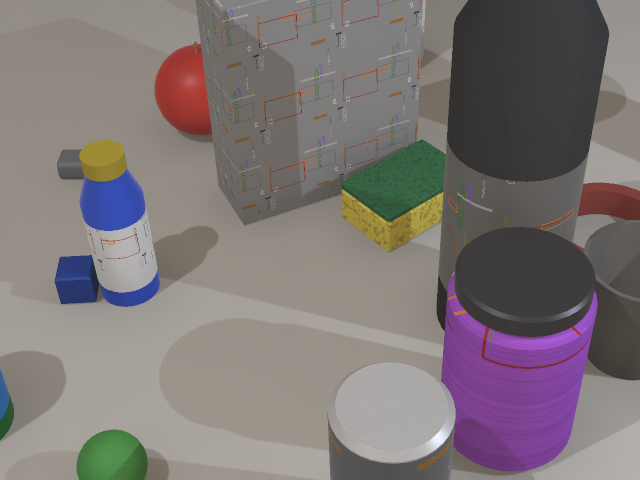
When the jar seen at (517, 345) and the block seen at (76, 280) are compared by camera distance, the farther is the block.
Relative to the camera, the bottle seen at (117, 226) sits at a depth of 70 cm.
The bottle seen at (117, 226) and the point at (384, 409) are 27 cm apart.
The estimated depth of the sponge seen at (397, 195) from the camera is 79 cm.
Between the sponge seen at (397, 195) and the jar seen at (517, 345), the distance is 25 cm.
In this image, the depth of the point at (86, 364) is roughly 71 cm.
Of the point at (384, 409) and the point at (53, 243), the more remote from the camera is the point at (53, 243).
